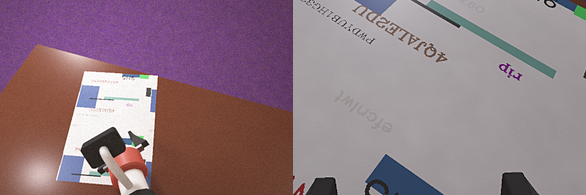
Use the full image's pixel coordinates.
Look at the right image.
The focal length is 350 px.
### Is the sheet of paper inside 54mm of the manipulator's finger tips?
no

